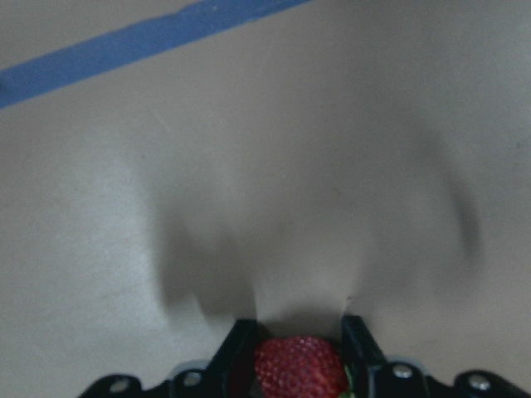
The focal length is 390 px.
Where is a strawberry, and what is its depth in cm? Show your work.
Position in the image: (294, 366)
Endpoints: (255, 367), (343, 367)
Size in the image = 343 − 255 = 88 px
Physical size ≈ 3.1 cm
Depth = focal length × physical size ÷ size in the image = 390 × 3.1 ÷ 88 = 13.7 cm
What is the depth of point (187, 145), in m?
0.124
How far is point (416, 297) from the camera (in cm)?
15.0
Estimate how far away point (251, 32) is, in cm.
11.7
